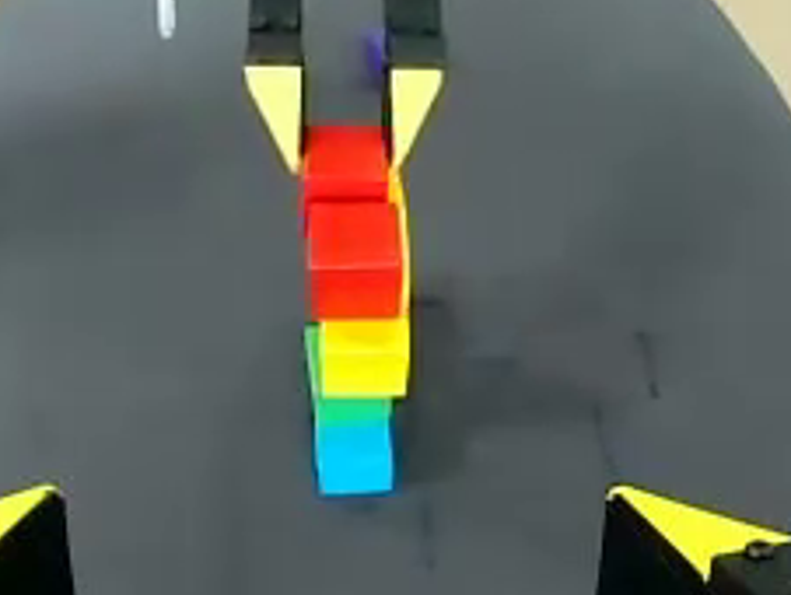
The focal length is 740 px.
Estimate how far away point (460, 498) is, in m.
0.298
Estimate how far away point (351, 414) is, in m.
0.282
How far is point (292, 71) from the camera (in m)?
0.260
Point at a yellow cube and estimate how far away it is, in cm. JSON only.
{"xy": [358, 351], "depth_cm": 25.4}
